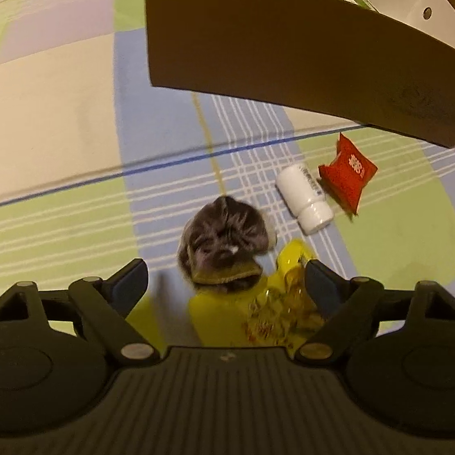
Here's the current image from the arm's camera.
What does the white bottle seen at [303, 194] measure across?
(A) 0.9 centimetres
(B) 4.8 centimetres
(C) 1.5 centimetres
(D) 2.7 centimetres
(D) 2.7 centimetres

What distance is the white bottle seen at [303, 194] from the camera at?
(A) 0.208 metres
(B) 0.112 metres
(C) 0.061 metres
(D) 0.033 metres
(A) 0.208 metres

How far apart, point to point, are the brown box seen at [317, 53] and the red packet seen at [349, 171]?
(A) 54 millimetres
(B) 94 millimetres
(B) 94 millimetres

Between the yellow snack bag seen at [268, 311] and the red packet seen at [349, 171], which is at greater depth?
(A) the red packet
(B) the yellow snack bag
(A) the red packet

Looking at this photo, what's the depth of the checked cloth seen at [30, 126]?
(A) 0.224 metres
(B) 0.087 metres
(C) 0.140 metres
(A) 0.224 metres

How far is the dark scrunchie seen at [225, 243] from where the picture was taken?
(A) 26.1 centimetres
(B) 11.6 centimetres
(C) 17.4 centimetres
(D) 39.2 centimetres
(C) 17.4 centimetres

